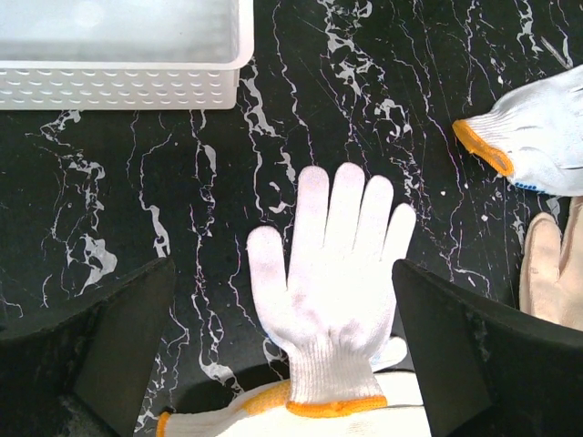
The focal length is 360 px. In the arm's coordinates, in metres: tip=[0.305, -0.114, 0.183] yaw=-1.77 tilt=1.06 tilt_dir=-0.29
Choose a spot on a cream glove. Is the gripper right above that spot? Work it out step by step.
Cream glove: at (529, 137)
Where the gripper would land: (255, 277)
Gap right in the image ≈ 0.272 m
Gap up in the image ≈ 0.142 m
Image right, in the arm's axes = (cos(yaw), sin(yaw)) = (cos(-1.77), sin(-1.77)) = (-0.198, -0.980)
Image up, in the arm's axes = (-sin(yaw), cos(yaw)) = (0.980, -0.198)
Move = gap right * image right + gap up * image up = 0.272 * (-0.198, -0.980) + 0.142 * (0.980, -0.198) = (0.085, -0.295) m
Target = tip + move = (0.305, -0.114) + (0.085, -0.295) = (0.390, -0.409) m
Distance to move = sqrt(0.085^2 + (-0.295)^2) = 0.307 m
Lined up (within 0.02 m)? 0.307 >= 0.02, so no
